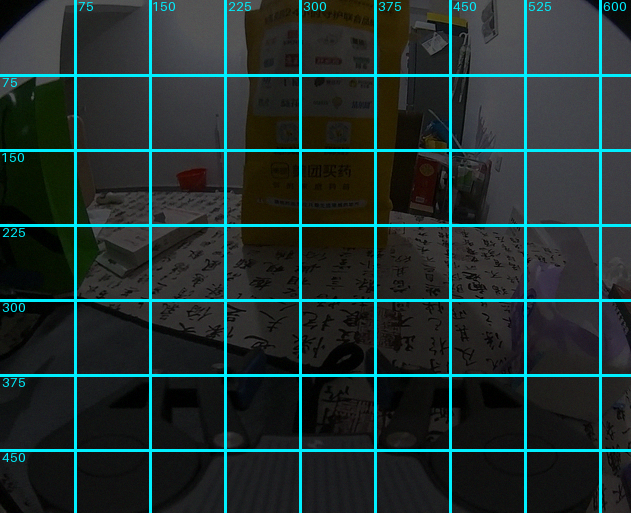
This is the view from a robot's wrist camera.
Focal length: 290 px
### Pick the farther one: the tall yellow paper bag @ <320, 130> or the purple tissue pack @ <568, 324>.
The tall yellow paper bag

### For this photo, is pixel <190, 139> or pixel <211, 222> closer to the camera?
Pixel <211, 222>

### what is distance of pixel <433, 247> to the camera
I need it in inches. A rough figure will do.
Around 14 inches

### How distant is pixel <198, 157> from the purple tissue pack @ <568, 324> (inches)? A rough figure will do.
Around 121 inches

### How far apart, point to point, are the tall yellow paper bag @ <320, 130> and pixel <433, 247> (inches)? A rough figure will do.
Around 8 inches

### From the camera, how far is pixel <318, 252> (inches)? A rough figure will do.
Around 14 inches

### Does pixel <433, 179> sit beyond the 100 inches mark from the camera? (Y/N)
N

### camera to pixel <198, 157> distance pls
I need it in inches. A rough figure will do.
Around 101 inches

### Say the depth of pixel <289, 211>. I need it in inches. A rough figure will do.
Around 12 inches

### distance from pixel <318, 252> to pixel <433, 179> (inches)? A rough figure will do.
Around 61 inches

